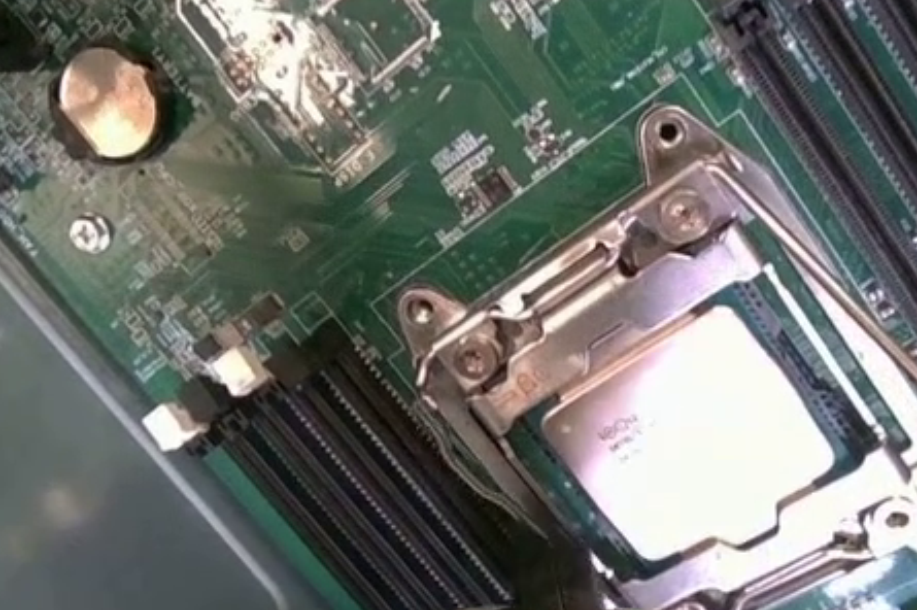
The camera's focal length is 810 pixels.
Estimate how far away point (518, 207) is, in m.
0.148
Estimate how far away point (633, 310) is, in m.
0.143
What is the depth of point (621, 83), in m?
0.138
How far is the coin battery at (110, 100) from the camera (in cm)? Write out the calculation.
Real size ≈ 2.1 cm
Opposite edges: (110, 46), (110, 161)
Size in the image = 161 - 46 = 115 px
Depth = focal length · real size / size in the image = 810 · 2.1 / 115 = 14.8 cm
